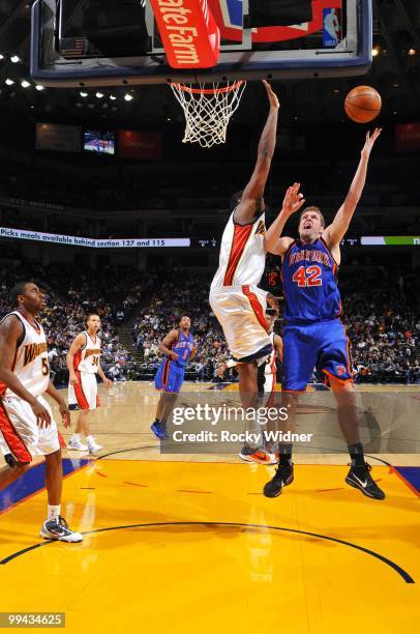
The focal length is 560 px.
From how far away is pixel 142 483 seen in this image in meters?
5.90

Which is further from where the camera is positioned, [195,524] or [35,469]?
[35,469]

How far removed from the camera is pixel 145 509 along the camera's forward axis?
5.00 metres

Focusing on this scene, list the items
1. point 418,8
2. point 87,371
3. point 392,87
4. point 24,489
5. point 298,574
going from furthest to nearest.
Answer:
point 392,87 → point 418,8 → point 87,371 → point 24,489 → point 298,574

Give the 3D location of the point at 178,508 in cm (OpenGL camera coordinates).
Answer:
(-29, -173, -505)

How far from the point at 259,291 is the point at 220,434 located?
612 cm

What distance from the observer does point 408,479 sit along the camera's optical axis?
6004 millimetres

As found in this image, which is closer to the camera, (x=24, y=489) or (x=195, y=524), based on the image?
(x=195, y=524)

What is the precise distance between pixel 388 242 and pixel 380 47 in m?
9.12

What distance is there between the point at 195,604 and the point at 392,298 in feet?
76.2

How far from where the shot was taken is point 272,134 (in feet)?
12.8

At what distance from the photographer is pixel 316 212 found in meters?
4.23

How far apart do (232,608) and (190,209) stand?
2617 centimetres

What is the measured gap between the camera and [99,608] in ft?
9.93

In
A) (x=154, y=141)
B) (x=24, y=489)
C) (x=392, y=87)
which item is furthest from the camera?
(x=154, y=141)

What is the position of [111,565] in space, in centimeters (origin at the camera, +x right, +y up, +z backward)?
(-65, -164, -368)

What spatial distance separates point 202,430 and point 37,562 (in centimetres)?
612

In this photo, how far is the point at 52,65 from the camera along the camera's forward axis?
14.3 ft

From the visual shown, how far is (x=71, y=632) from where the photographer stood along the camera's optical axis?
2.74 m

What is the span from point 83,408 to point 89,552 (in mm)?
3792

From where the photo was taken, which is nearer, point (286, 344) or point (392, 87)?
point (286, 344)

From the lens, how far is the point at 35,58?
14.2 feet

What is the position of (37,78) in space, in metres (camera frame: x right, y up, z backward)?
(-1.35, 1.86, -4.36)
